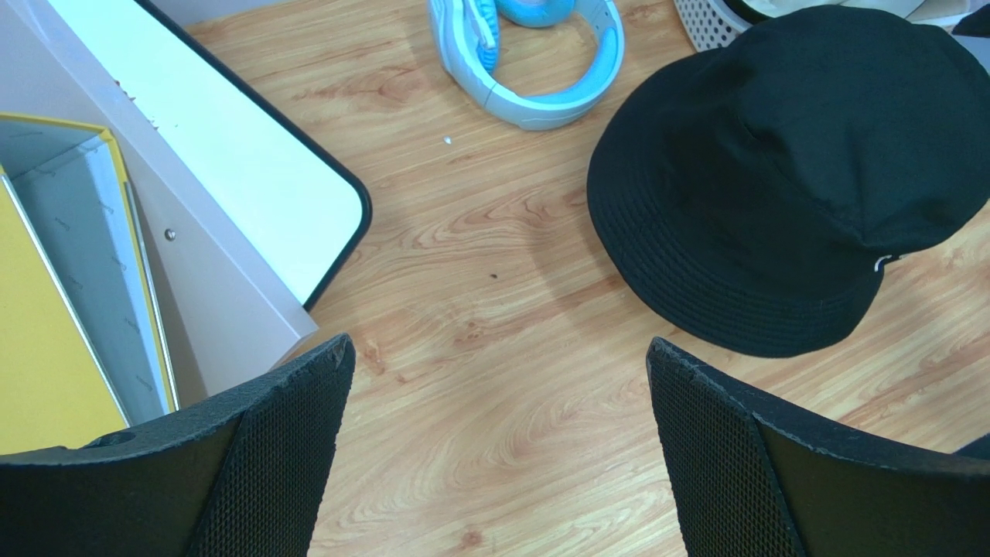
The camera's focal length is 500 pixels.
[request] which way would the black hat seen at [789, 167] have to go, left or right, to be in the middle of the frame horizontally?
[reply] Left
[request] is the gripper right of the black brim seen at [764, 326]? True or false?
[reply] False
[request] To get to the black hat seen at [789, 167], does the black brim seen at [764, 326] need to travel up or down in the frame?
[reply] Up
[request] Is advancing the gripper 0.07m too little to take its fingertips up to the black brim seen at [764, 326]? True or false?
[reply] True
